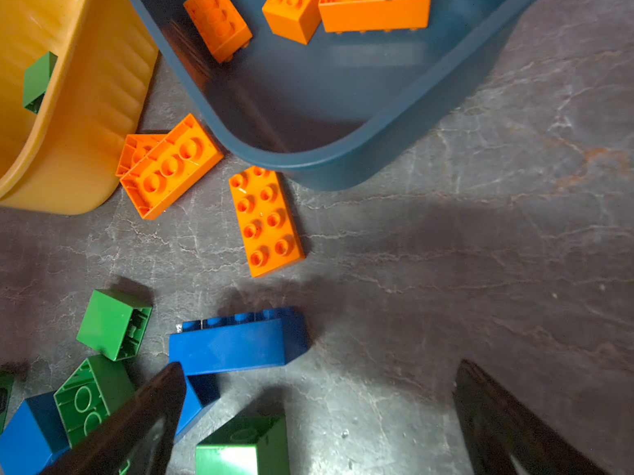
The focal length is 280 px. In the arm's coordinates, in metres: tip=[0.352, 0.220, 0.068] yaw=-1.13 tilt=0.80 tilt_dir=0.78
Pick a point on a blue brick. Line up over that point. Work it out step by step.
Blue brick: pixel (245, 341)
Where the gripper would land: (346, 353)
Offset right in the picture: about -0.041 m
Offset up in the picture: about 0.008 m
Picture right, in the arm's axes = (cos(yaw), sin(yaw)) = (cos(-1.13), sin(-1.13)) = (0.427, -0.904)
Picture up, in the arm's axes = (-sin(yaw), cos(yaw)) = (0.904, 0.427)
Move = offset right * picture right + offset up * picture up = -0.041 * (0.427, -0.904) + 0.008 * (0.904, 0.427) = (-0.010, 0.040) m
Target = tip + move = (0.352, 0.220) + (-0.010, 0.040) = (0.342, 0.260) m
Distance to move = sqrt((-0.010)^2 + 0.040^2) = 0.041 m
Already lined up (within 0.02 m)? 0.041 >= 0.02, so no
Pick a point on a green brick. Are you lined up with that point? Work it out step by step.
Green brick: pixel (114, 324)
Where the gripper would land: (346, 353)
Offset right in the picture: about -0.144 m
Offset up in the picture: about 0.013 m
Picture right, in the arm's axes = (cos(yaw), sin(yaw)) = (cos(-1.13), sin(-1.13)) = (0.427, -0.904)
Picture up, in the arm's axes = (-sin(yaw), cos(yaw)) = (0.904, 0.427)
Move = offset right * picture right + offset up * picture up = -0.144 * (0.427, -0.904) + 0.013 * (0.904, 0.427) = (-0.050, 0.136) m
Target = tip + move = (0.352, 0.220) + (-0.050, 0.136) = (0.302, 0.356) m
Distance to move = sqrt((-0.050)^2 + 0.136^2) = 0.145 m
Lined up (within 0.02 m)? 0.145 >= 0.02, so no
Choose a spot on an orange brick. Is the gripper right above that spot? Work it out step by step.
Orange brick: pixel (272, 244)
Where the gripper would land: (346, 353)
Offset right in the picture: about -0.038 m
Offset up in the picture: about 0.055 m
Picture right, in the arm's axes = (cos(yaw), sin(yaw)) = (cos(-1.13), sin(-1.13)) = (0.427, -0.904)
Picture up, in the arm's axes = (-sin(yaw), cos(yaw)) = (0.904, 0.427)
Move = offset right * picture right + offset up * picture up = -0.038 * (0.427, -0.904) + 0.055 * (0.904, 0.427) = (0.033, 0.058) m
Target = tip + move = (0.352, 0.220) + (0.033, 0.058) = (0.385, 0.278) m
Distance to move = sqrt(0.033^2 + 0.058^2) = 0.067 m
Lined up (within 0.02 m)? 0.067 >= 0.02, so no
